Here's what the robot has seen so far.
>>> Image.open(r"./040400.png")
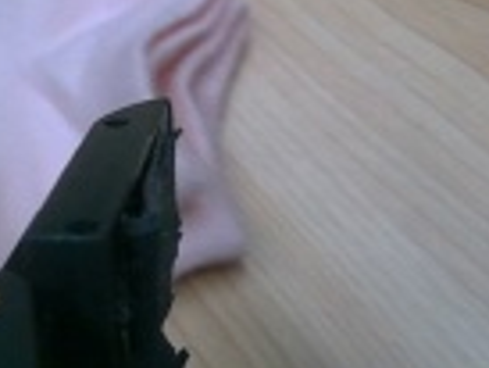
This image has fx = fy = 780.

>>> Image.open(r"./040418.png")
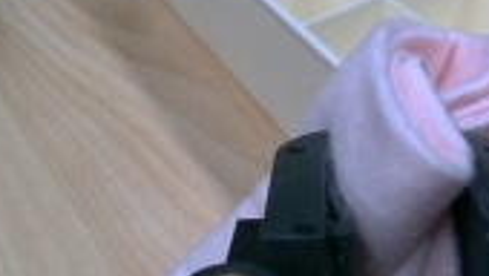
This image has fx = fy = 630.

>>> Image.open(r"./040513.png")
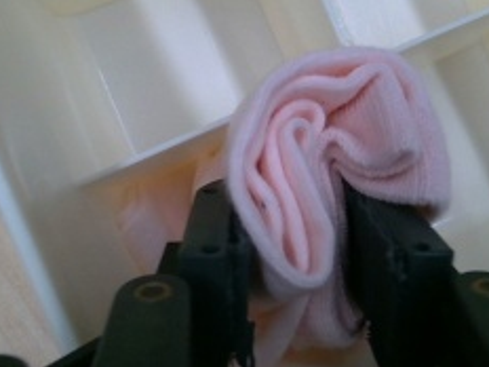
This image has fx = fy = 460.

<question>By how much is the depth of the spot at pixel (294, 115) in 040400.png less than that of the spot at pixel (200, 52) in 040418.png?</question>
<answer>16.5 centimetres</answer>
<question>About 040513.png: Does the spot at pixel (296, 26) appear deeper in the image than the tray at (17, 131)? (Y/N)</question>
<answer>Y</answer>
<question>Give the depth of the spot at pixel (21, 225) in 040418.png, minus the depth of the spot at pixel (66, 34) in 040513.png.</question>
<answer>12.3 centimetres</answer>
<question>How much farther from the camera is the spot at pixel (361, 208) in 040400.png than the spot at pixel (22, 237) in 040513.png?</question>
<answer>9.2 centimetres</answer>
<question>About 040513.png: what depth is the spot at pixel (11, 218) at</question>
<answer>about 6.6 centimetres</answer>
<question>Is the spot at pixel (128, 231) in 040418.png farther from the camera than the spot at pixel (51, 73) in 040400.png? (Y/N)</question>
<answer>Y</answer>
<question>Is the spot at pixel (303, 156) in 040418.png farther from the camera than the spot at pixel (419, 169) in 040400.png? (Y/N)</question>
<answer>N</answer>
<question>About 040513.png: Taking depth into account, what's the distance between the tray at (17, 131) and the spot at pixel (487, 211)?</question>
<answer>about 13.5 centimetres</answer>
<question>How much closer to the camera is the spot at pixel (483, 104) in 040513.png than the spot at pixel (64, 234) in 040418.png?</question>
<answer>11.2 centimetres</answer>
